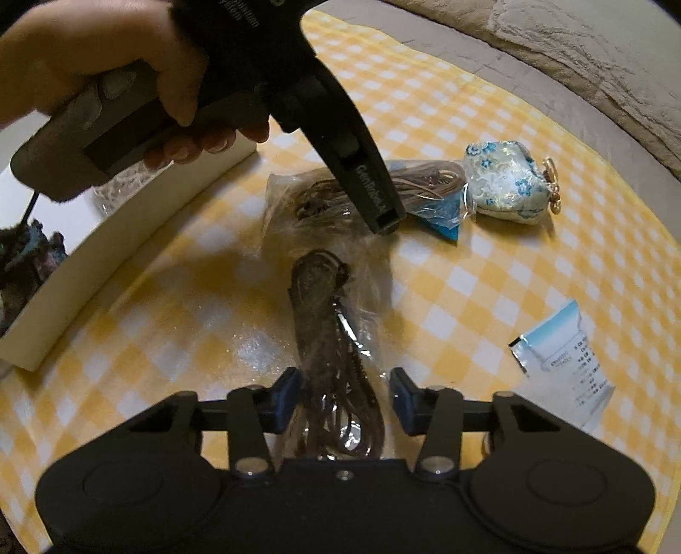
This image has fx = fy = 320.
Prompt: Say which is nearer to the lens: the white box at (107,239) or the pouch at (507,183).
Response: The white box.

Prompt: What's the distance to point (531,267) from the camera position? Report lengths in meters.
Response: Point (531,267) sits about 0.224 meters away.

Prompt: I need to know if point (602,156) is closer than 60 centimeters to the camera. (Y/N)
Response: Y.

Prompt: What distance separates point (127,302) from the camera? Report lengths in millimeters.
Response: Maybe 177 millimeters.

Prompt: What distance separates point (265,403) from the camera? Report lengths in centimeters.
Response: Maybe 9.4 centimeters.

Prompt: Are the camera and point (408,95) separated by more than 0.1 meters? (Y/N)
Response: Y.

